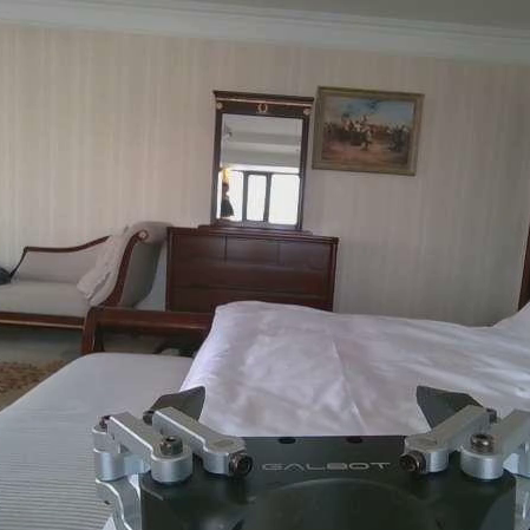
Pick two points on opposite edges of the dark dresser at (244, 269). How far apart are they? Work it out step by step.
Physical size ≈ 111.8 cm
Endpoints: (168, 269), (334, 269)
Apparent size = 334 - 168 = 166 px
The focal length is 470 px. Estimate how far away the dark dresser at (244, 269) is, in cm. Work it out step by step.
Depth = focal length · physical size / apparent size = 470 · 111.8 / 166 = 316.5 cm
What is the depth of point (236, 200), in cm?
349.5
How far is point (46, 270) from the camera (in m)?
3.45
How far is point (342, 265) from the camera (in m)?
3.62
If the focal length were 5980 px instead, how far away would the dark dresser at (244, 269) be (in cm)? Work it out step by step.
Depth = focal length · physical size / apparent size = 5980 · 111.8 / 166 = 4027.5 cm
